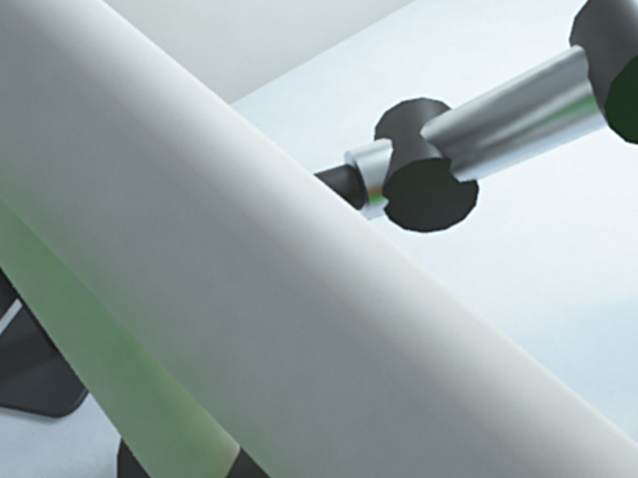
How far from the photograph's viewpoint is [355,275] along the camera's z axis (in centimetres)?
23.0

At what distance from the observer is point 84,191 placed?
0.817ft

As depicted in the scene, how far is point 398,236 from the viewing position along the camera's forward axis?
3.213 feet

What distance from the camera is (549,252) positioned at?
0.908m

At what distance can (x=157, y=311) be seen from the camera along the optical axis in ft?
0.788

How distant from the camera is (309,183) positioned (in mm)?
255
